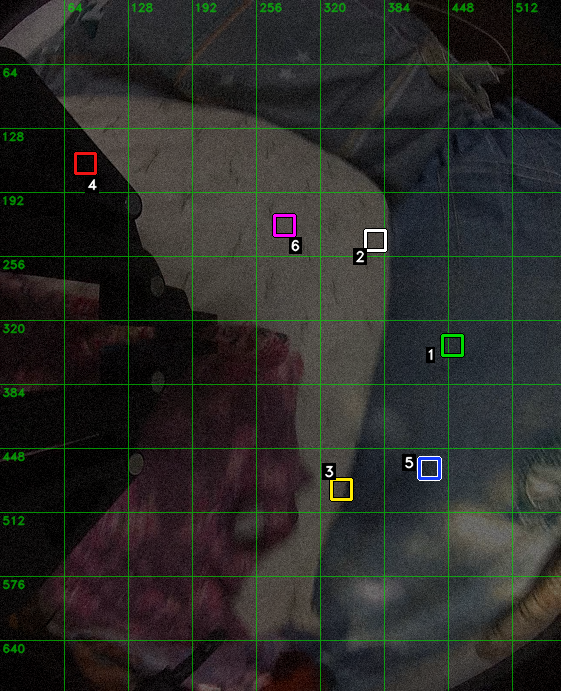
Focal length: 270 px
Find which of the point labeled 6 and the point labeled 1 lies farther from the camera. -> The point labeled 1, I'd say.
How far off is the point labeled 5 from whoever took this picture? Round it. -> Its depth is about 10 inches.
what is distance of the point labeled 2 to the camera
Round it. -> Maybe 11 inches.
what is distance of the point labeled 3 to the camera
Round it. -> Maybe 12 inches.
